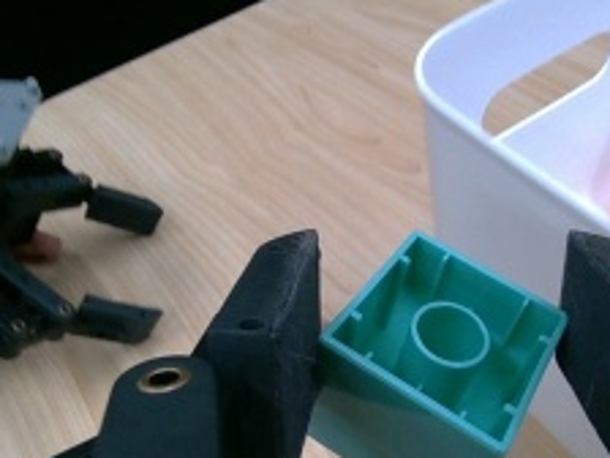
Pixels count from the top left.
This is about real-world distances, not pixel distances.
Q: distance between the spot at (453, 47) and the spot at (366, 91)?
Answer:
Around 24.6 centimetres
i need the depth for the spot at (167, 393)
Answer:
Around 7.0 centimetres
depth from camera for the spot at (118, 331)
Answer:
Around 30.9 centimetres
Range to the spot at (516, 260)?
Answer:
Around 18.2 centimetres
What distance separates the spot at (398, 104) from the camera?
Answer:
Around 43.1 centimetres
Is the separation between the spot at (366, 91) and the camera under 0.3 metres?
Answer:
No
